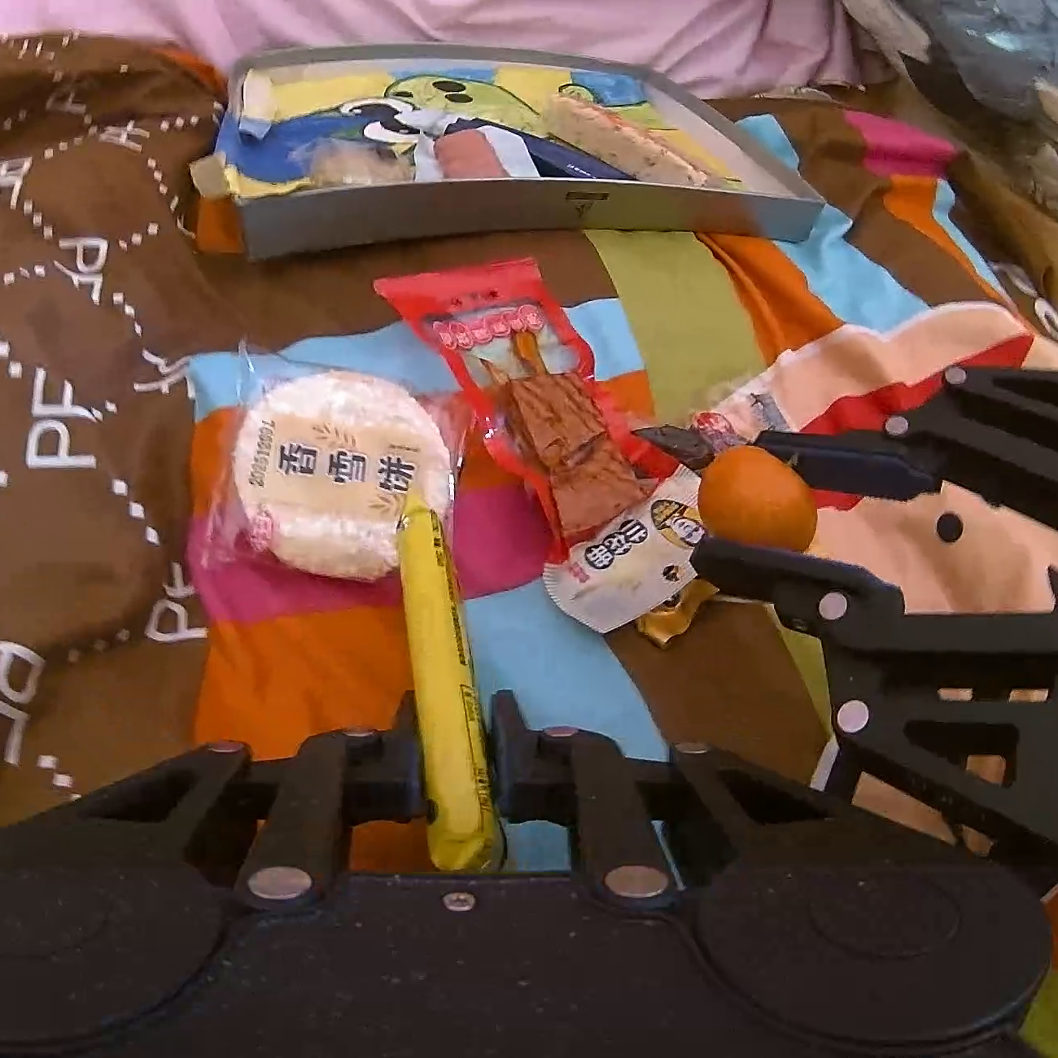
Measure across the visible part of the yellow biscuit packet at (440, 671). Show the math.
True size ≈ 1.3 cm
Opposite edges: (411, 675), (473, 667)
Size in the image = √((473 - 411)² + (675 - 667)²) = 63 px
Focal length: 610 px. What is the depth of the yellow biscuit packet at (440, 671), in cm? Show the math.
Distance = focal length × true size / size in the image = 610 × 1.3 / 63 = 12.6 cm
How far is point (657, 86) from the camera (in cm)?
38.1
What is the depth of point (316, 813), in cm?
7.4
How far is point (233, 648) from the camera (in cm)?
17.3
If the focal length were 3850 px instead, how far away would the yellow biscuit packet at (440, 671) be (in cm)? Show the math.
Distance = focal length × true size / size in the image = 3850 × 1.3 / 63 = 79.4 cm
